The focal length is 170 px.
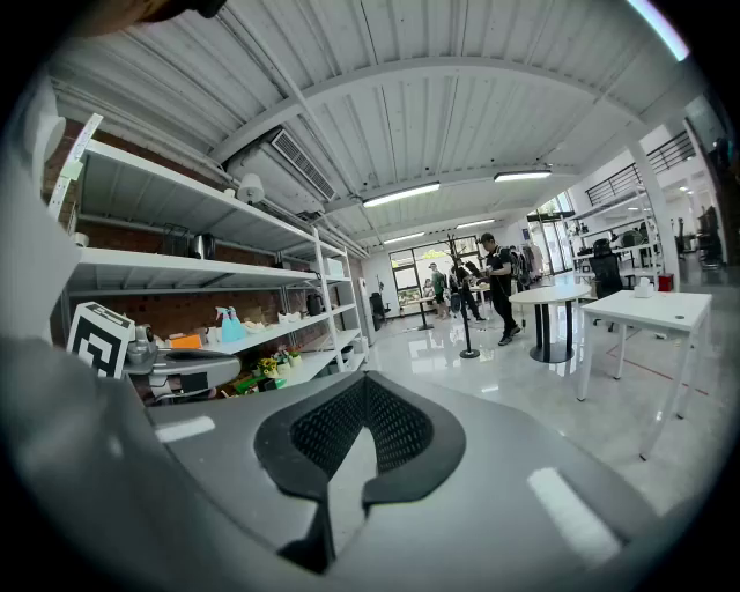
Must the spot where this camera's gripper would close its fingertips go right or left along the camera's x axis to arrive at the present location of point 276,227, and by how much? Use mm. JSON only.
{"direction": "left", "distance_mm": 773}

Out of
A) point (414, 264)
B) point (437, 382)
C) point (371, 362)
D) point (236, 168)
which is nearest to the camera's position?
point (236, 168)

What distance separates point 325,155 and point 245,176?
45.80 inches

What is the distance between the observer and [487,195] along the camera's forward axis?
334.1 cm

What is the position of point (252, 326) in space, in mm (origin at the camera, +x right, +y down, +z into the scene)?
(-731, 206, 976)

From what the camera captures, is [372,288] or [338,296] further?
[372,288]

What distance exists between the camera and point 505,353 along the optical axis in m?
1.884

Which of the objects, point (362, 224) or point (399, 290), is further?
point (399, 290)

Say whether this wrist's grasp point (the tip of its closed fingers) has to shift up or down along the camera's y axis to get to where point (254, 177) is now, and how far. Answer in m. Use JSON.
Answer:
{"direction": "up", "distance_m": 0.978}

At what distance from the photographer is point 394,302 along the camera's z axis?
226.90 inches

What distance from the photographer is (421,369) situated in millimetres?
2162

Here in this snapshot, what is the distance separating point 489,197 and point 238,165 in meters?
4.828

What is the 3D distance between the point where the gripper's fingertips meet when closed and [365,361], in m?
2.912

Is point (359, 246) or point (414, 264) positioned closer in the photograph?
point (359, 246)

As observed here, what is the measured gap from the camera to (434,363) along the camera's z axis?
2.239m

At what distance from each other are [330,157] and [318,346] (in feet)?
7.881

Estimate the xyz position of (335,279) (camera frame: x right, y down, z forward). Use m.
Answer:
(-0.423, -0.194, 2.237)

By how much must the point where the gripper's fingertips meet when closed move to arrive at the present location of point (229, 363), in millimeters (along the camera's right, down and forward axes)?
(-153, 27, 56)

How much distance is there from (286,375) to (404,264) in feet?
16.577

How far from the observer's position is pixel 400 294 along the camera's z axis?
5.746 m

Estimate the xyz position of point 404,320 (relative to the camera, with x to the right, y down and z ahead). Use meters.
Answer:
(1.220, 0.914, 5.835)

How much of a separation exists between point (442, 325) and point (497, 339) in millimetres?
1748

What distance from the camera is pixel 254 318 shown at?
1232mm

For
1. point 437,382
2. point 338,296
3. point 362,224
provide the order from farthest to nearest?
point 362,224, point 338,296, point 437,382

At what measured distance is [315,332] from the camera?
262.8 cm

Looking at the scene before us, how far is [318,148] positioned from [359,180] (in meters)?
0.900

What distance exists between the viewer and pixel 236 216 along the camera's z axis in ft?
3.277
